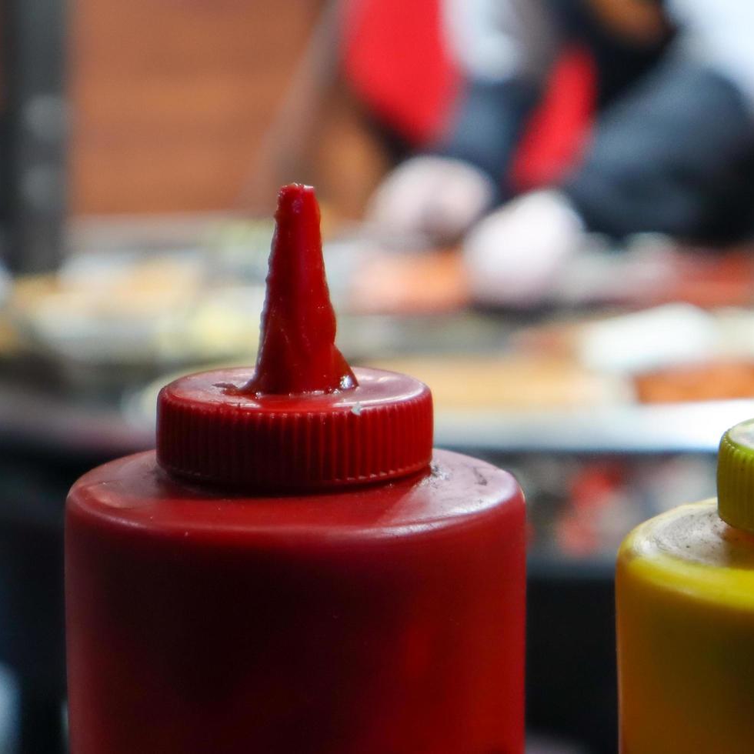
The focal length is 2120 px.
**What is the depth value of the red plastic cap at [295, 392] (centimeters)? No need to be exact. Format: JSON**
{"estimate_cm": 30}

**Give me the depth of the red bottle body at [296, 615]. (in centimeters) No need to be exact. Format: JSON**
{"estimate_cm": 28}

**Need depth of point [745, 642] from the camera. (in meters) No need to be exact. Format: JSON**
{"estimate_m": 0.27}

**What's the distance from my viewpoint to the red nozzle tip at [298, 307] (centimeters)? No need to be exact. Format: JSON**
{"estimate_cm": 30}

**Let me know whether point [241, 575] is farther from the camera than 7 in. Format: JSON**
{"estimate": true}

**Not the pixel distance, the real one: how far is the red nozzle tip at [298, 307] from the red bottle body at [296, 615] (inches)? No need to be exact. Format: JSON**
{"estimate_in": 2}

